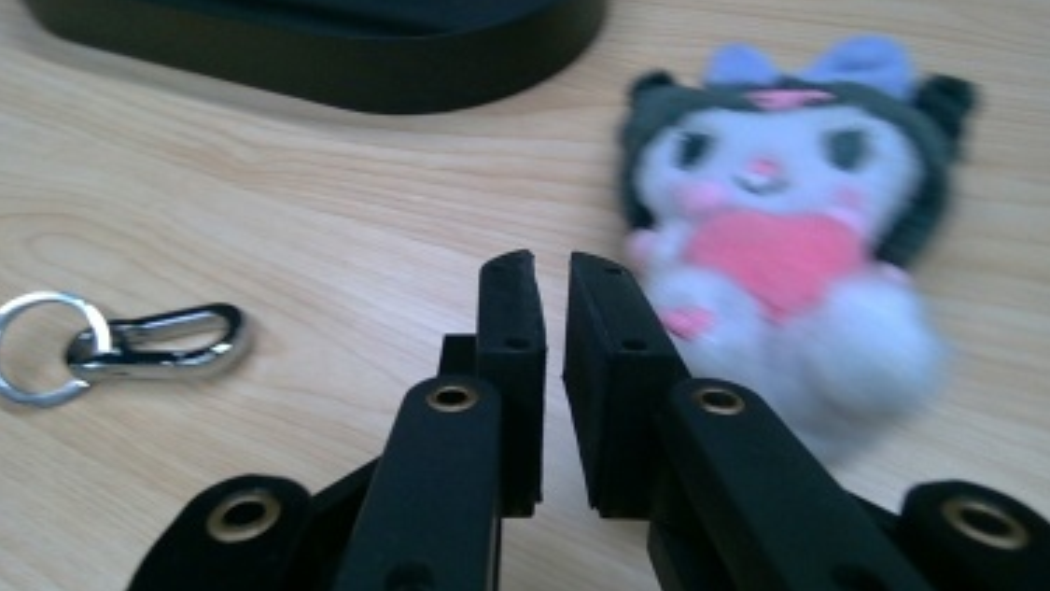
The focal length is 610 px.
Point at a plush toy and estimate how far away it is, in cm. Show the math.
Location: (788, 169)
Edges: (632, 222), (913, 254)
Span in the image = √((913 - 632)² + (254 - 222)²) = 283 px
Actual span ≈ 6.9 cm
Distance from the camera = focal length × actual span / span in the image = 610 × 6.9 / 283 = 14.9 cm
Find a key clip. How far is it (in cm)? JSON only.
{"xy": [102, 357], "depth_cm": 15.5}
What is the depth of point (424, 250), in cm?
18.1
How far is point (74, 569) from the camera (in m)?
0.132
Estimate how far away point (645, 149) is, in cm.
15.4
